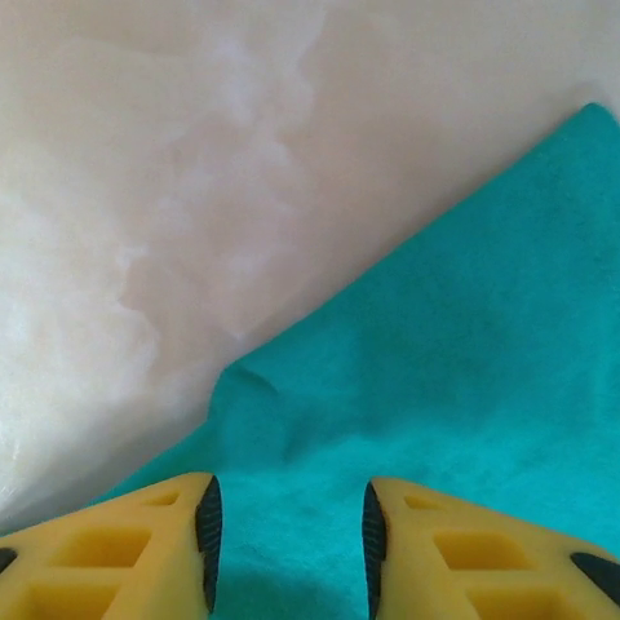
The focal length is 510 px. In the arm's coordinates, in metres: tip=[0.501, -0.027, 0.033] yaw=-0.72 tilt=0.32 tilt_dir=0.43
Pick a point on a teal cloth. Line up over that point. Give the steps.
Teal cloth: pixel (513, 364)
Going straight down, the gripper lands at: (285, 472)
Error right in the image ≈ 0.048 m
Error up in the image ≈ 0.021 m
Image right, in the arm's axes = (cos(yaw), sin(yaw)) = (cos(-0.72), sin(-0.72)) = (0.752, -0.659)
Image up, in the arm's axes = (-sin(yaw), cos(yaw)) = (0.659, 0.752)
Move = error right × image right + error up × image up = 0.048 × (0.752, -0.659) + 0.021 × (0.659, 0.752) = (0.050, -0.016) m
New position = tip + move = (0.501, -0.027) + (0.050, -0.016) = (0.551, -0.043) m
Distance to move = √(0.050² + (-0.016)²) = 0.052 m
Lined up already (within 0.02 m)? 0.052 ≥ 0.02, so no
